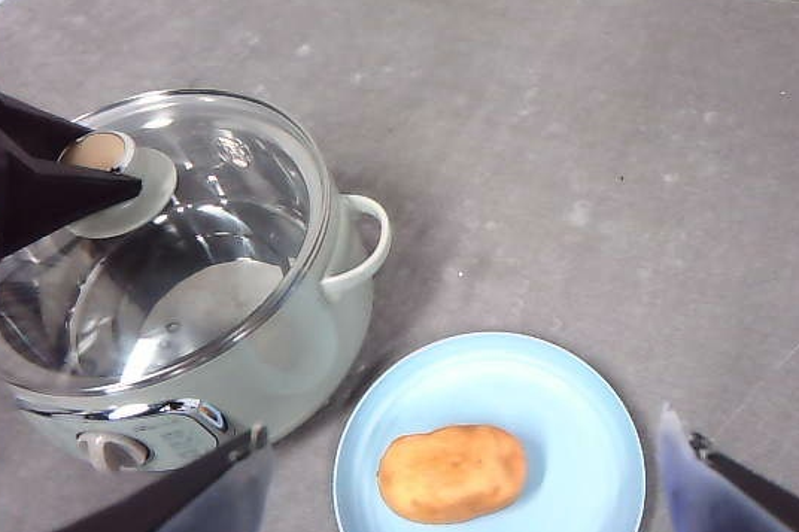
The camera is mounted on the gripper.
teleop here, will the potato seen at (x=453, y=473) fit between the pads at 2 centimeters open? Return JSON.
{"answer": false}
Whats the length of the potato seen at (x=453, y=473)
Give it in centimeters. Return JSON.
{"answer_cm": 9.2}
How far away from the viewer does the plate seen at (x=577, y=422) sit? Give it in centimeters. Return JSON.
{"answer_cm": 46.2}
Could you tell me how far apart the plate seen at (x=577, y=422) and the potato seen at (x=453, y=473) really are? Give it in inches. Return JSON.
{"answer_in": 4.2}
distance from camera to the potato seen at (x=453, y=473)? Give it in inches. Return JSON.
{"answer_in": 15.7}
